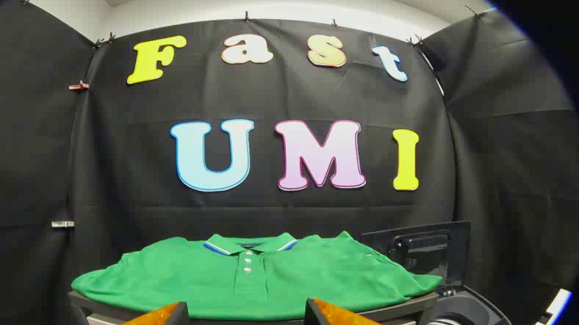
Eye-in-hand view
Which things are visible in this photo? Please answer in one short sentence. A green polo shirt, colourful cut-out letters, black fabric, clips and two orange gripper tips are visible.
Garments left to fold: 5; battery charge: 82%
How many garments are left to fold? 5 garments.
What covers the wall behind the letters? Black fabric.
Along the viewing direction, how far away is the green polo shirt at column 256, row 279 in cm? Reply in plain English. Around 22.5 centimeters.
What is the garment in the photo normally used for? Being worn on the upper body.
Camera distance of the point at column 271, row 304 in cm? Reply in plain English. Roughly 17.2 centimeters from the viewpoint.
